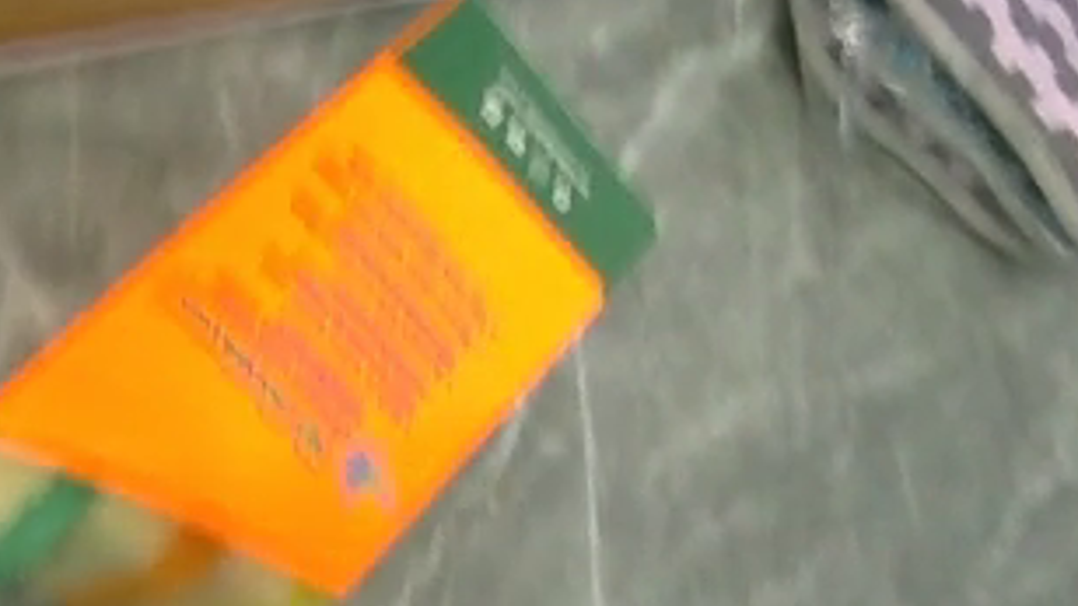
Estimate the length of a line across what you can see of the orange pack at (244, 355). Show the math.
Physical size ~ 6.6 cm
Edge pixels: (153, 254), (401, 530)
Size in the image = sqrt((401 - 153)**2 + (530 - 254)**2) = 371 px
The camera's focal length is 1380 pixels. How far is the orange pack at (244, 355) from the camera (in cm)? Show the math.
Depth = focal length * physical size / size in the image = 1380 * 6.6 / 371 = 24.5 cm
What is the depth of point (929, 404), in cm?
43.9
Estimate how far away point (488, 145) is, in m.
0.275
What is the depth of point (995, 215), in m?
0.449
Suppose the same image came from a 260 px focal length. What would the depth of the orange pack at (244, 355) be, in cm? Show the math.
Depth = focal length * physical size / size in the image = 260 * 6.6 / 371 = 4.6 cm
